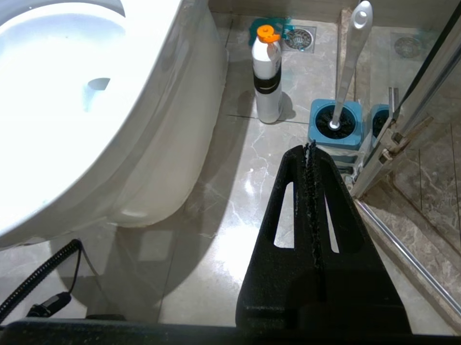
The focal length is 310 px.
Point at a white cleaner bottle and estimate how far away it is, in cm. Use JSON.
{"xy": [266, 48], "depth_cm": 60.3}
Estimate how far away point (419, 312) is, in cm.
61.6
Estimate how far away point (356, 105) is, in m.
0.62
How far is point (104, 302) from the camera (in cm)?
65.0
